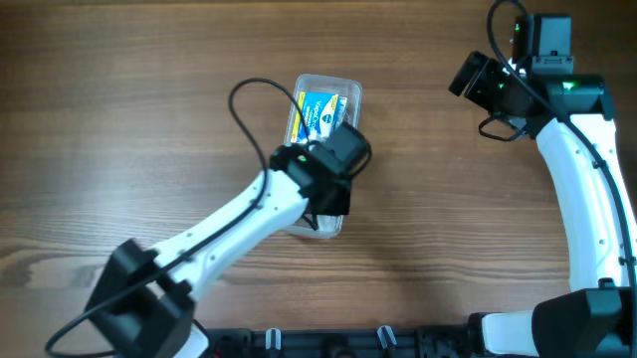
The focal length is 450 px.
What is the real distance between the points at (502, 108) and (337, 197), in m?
0.271
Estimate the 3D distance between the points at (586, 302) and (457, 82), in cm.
38.4
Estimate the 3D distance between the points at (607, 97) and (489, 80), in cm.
19.6
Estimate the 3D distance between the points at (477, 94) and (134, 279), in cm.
51.4
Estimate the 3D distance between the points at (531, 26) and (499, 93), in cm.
10.2
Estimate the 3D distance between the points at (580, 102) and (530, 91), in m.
0.051
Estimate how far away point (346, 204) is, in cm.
71.4
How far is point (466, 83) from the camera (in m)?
0.676
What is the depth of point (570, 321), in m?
0.419
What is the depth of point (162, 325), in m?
0.402
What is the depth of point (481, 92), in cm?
66.0
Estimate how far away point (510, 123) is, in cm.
67.0
